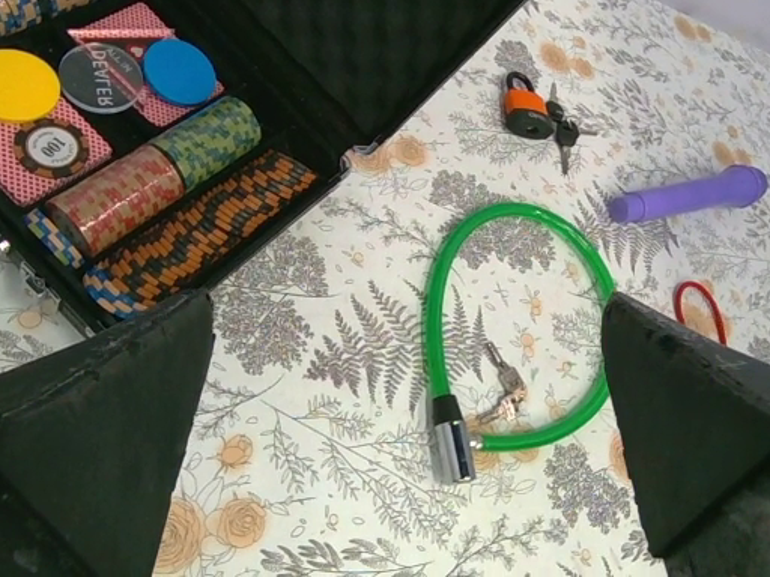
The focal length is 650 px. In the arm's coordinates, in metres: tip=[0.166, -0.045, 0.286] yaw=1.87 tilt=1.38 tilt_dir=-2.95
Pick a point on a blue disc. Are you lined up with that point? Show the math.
Blue disc: pixel (181, 71)
Going straight down, the gripper lands at: (178, 455)
Gap right in the image ~ -0.042 m
Gap up in the image ~ 0.245 m
Image right, in the arm's axes = (cos(yaw), sin(yaw)) = (cos(1.87), sin(1.87)) = (-0.295, 0.956)
Image up, in the arm's axes = (-sin(yaw), cos(yaw)) = (-0.956, -0.295)
Move = gap right * image right + gap up * image up = -0.042 * (-0.295, 0.956) + 0.245 * (-0.956, -0.295) = (-0.222, -0.112) m
Goal = tip + move = (0.166, -0.045) + (-0.222, -0.112) = (-0.056, -0.157) m
Length of the move = sqrt((-0.222)**2 + (-0.112)**2) = 0.249 m
Lined up (within 0.02 m)? 0.249 >= 0.02, so no
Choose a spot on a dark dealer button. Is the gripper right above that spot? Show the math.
Dark dealer button: pixel (103, 78)
Going straight down, the gripper lands at: (178, 455)
Gap right in the image ~ -0.087 m
Gap up in the image ~ 0.223 m
Image right, in the arm's axes = (cos(yaw), sin(yaw)) = (cos(1.87), sin(1.87)) = (-0.295, 0.956)
Image up, in the arm's axes = (-sin(yaw), cos(yaw)) = (-0.956, -0.295)
Move = gap right * image right + gap up * image up = -0.087 * (-0.295, 0.956) + 0.223 * (-0.956, -0.295) = (-0.188, -0.149) m
Goal = tip + move = (0.166, -0.045) + (-0.188, -0.149) = (-0.022, -0.194) m
Length of the move = sqrt((-0.188)**2 + (-0.149)**2) = 0.240 m
Lined up (within 0.02 m)? 0.240 >= 0.02, so no
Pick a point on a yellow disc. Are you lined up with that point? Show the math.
Yellow disc: pixel (11, 84)
Going straight down, the gripper lands at: (178, 455)
Gap right in the image ~ -0.133 m
Gap up in the image ~ 0.197 m
Image right, in the arm's axes = (cos(yaw), sin(yaw)) = (cos(1.87), sin(1.87)) = (-0.295, 0.956)
Image up, in the arm's axes = (-sin(yaw), cos(yaw)) = (-0.956, -0.295)
Move = gap right * image right + gap up * image up = -0.133 * (-0.295, 0.956) + 0.197 * (-0.956, -0.295) = (-0.149, -0.185) m
Goal = tip + move = (0.166, -0.045) + (-0.149, -0.185) = (0.017, -0.230) m
Length of the move = sqrt((-0.149)**2 + (-0.185)**2) = 0.238 m
Lined up (within 0.02 m)? 0.238 >= 0.02, so no
